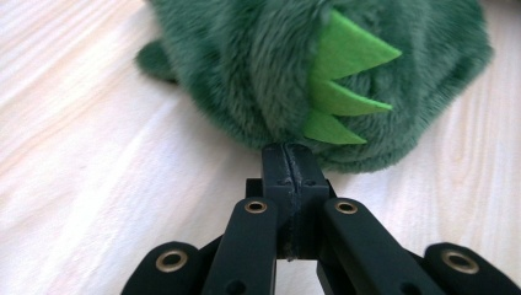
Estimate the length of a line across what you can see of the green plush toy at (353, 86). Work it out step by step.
Physical span: about 12.0 cm
Edges: (182, 86), (463, 86)
Span in the image = 463 - 182 = 281 px
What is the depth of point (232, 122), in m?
0.099
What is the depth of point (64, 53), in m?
0.142
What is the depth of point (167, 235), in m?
0.113
